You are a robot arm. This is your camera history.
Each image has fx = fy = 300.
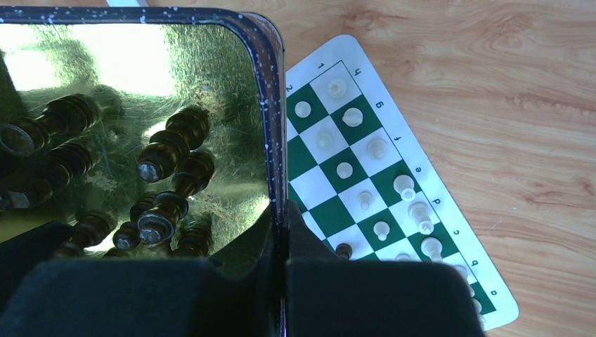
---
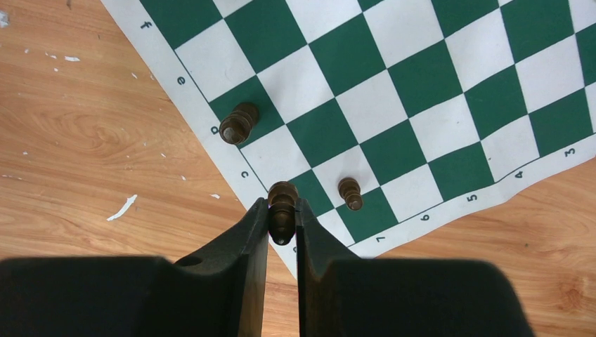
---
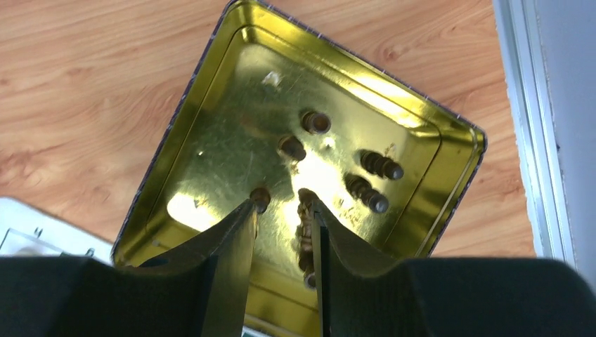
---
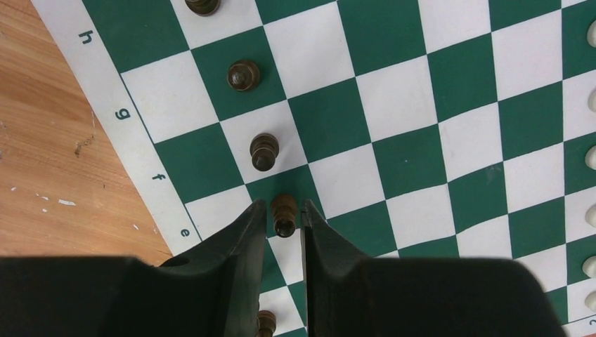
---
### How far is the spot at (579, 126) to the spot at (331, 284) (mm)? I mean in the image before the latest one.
327 millimetres

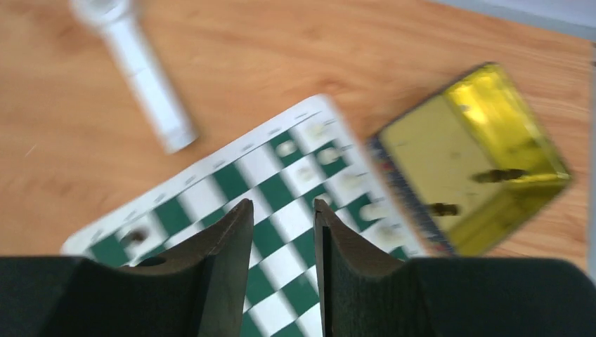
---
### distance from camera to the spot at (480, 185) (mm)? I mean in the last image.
377 millimetres

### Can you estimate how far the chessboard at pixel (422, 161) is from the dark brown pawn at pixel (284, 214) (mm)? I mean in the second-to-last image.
85 millimetres

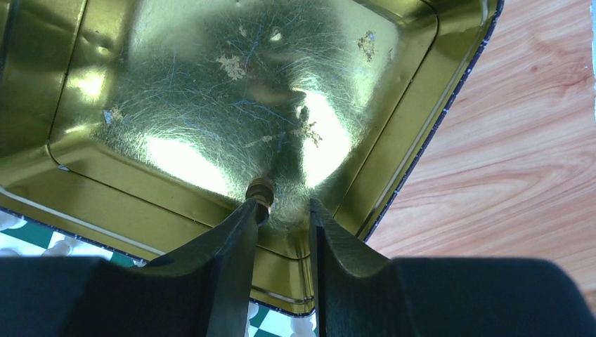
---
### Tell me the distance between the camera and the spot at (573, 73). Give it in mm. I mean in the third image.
263 millimetres

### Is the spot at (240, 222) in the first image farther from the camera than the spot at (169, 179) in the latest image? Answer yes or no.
No

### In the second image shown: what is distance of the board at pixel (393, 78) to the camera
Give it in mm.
195 millimetres

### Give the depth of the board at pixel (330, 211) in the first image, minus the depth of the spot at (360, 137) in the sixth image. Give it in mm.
145 millimetres

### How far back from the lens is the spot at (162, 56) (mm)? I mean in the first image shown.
121 millimetres

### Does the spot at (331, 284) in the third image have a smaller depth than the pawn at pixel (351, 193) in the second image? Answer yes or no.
Yes

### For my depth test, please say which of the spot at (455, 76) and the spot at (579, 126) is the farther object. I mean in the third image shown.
The spot at (579, 126)

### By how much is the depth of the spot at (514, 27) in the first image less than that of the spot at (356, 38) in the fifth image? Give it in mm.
136 millimetres

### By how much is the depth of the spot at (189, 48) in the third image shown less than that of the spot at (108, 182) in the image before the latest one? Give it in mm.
125 millimetres

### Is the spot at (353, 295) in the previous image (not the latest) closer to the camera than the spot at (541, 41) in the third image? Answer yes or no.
Yes

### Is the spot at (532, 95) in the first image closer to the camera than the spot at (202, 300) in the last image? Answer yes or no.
No

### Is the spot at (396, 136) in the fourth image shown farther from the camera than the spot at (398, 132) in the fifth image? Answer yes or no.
No

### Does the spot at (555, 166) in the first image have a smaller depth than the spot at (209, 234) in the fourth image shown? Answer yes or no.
No

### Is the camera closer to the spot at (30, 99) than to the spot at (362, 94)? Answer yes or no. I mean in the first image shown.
Yes

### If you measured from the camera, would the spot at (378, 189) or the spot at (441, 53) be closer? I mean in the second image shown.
The spot at (441, 53)

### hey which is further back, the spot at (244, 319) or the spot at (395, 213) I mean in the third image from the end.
The spot at (395, 213)

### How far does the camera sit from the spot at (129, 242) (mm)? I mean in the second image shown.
239 millimetres

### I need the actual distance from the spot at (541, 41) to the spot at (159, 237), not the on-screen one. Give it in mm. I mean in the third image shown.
366 millimetres

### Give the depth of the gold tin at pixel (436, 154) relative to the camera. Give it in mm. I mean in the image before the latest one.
377 millimetres

